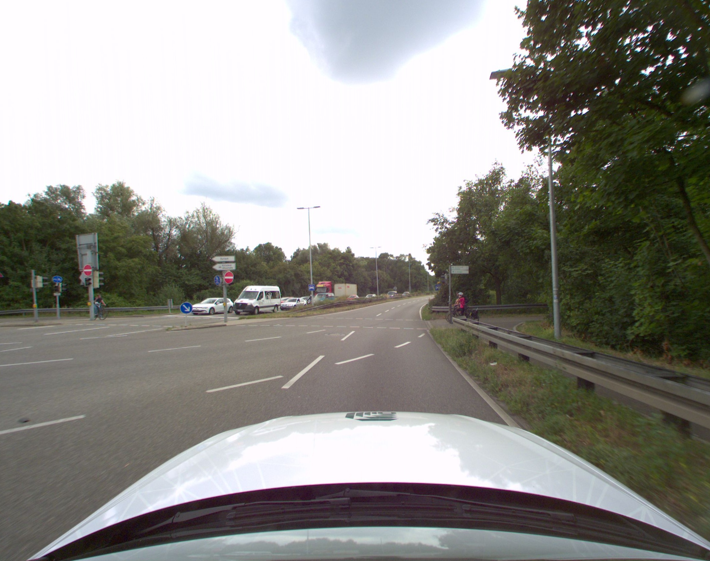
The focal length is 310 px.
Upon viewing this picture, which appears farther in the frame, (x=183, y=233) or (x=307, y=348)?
(x=183, y=233)

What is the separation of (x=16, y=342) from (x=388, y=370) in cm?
1425

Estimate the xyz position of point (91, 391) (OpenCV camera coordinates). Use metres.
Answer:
(-4.22, 1.77, 5.08)

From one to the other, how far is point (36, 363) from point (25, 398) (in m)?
3.87

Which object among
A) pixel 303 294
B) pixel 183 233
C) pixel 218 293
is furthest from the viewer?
pixel 303 294

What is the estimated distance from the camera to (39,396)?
486cm

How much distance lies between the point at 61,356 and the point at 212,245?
169ft

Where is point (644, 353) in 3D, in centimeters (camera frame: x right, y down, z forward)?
(778, 192, 793)

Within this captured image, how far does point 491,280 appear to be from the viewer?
27.8m

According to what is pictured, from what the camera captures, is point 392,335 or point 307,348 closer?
point 307,348

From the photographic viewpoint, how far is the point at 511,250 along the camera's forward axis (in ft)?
51.9

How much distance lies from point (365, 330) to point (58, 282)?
3030 cm

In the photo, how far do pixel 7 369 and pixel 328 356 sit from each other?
6.94 metres

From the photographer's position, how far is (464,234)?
21.2 metres

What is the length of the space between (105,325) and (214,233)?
40.4m

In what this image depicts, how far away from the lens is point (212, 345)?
9.97 metres

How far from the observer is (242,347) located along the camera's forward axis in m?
9.45

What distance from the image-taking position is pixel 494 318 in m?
19.5

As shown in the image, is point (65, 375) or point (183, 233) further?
point (183, 233)

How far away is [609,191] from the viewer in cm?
618

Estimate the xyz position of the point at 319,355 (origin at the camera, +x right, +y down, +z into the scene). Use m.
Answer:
(-0.93, 1.98, 8.17)

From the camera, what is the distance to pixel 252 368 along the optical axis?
22.0 feet

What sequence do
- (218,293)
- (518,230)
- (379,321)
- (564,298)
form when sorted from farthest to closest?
(218,293) → (379,321) → (518,230) → (564,298)
